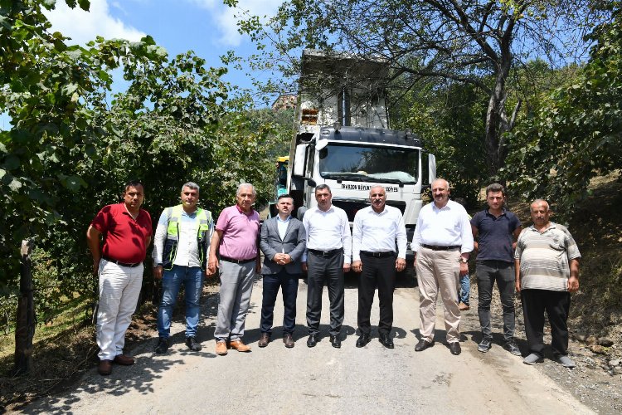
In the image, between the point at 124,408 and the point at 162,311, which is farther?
the point at 162,311

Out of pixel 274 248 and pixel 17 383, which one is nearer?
pixel 17 383

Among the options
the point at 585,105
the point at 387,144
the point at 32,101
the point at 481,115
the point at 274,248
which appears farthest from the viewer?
the point at 481,115

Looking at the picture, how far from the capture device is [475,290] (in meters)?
9.10

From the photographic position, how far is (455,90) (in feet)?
42.4

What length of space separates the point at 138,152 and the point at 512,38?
335 inches

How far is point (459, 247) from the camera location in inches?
213

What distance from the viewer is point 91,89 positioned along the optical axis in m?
3.71

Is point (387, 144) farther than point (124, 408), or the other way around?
point (387, 144)

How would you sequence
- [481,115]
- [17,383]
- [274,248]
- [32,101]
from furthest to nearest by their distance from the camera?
[481,115] → [274,248] → [17,383] → [32,101]

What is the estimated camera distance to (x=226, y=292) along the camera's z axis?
5.23 metres

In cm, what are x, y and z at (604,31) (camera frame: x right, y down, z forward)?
(435, -260, 739)

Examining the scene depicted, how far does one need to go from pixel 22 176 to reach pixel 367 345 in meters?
3.75

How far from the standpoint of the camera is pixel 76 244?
6195mm

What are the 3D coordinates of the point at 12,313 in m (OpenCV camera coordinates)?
(-6.66, 2.36, 11.11)

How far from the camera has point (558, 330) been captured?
16.7 feet

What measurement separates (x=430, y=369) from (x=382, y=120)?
769cm

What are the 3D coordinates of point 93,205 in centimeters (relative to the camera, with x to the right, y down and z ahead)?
(-267, -3, 609)

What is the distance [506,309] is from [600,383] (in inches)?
44.1

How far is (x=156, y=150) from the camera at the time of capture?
5.86 m

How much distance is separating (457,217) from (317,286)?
1.71m

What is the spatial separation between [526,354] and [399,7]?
27.1ft

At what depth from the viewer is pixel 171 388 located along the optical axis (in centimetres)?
422
